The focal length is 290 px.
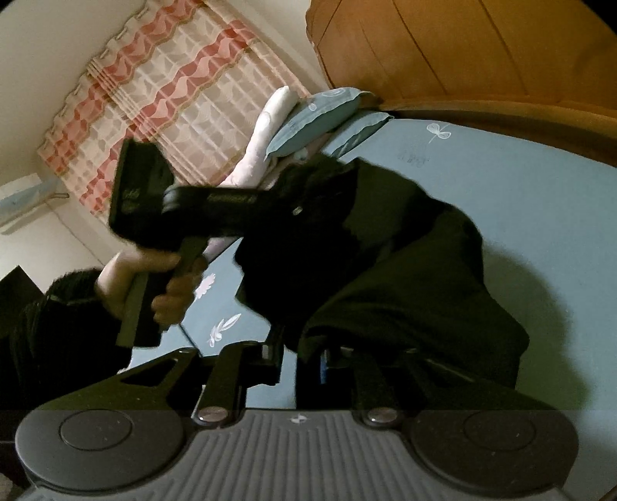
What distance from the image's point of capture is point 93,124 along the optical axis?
6.686 feet

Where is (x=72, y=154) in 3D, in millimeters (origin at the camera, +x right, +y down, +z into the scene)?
(-2394, -1158, 2139)

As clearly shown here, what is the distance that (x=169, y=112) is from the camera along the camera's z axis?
2.115 m

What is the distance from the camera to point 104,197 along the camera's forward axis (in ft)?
7.973

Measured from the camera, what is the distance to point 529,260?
22.4cm

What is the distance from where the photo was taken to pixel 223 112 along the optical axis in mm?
2180

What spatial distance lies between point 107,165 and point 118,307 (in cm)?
288.5

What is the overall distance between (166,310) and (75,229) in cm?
317.4

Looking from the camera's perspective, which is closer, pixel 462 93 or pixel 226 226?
pixel 226 226

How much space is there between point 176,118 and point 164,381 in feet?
8.840

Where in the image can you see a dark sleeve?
(57, 316)

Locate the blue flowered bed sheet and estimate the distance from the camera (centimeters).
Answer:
(539, 201), 24.9 centimeters

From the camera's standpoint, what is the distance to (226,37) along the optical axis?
1.831 m

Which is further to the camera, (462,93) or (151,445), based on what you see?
(462,93)

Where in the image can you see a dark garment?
(404, 270)

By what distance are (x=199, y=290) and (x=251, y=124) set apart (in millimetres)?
1825

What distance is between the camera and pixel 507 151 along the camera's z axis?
13.63 inches

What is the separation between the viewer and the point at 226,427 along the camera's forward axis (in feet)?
0.173

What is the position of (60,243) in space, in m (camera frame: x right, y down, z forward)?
(-2.387, -0.211, 2.112)

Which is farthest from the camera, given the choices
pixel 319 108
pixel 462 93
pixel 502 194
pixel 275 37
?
pixel 275 37
